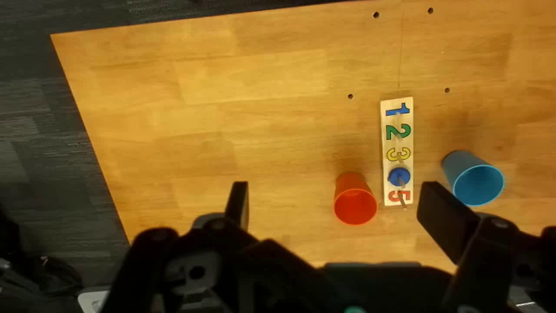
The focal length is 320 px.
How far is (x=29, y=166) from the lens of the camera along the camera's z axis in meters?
1.665

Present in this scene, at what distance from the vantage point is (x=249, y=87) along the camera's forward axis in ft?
1.865

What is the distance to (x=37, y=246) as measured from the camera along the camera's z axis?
6.211ft

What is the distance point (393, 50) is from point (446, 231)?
1.462 feet

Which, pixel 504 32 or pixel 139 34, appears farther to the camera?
pixel 139 34

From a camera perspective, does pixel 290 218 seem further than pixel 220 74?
Yes

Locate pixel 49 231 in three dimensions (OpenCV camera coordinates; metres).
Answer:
(-1.319, 0.419, 1.834)

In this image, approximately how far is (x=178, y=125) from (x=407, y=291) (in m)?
0.588

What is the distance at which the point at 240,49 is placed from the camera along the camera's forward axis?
54.3 centimetres

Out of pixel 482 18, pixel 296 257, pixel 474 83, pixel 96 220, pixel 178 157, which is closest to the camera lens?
pixel 296 257

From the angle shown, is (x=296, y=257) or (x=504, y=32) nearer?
(x=296, y=257)

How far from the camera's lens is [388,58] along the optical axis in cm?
52.2

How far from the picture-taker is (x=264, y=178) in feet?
2.111

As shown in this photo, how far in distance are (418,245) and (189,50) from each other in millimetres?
590

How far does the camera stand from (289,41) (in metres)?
0.529

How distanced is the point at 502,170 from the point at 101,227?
1.874m

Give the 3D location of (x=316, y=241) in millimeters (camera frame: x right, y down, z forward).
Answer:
(83, 181, 693)

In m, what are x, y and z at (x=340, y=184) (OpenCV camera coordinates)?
(0.114, 0.050, 0.591)

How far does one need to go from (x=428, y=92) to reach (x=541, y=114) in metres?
0.188

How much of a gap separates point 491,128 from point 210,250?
1.951ft

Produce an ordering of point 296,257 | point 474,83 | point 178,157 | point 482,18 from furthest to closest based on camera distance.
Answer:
point 178,157 → point 474,83 → point 482,18 → point 296,257

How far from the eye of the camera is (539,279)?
113 mm

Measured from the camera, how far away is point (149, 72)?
58.0 cm
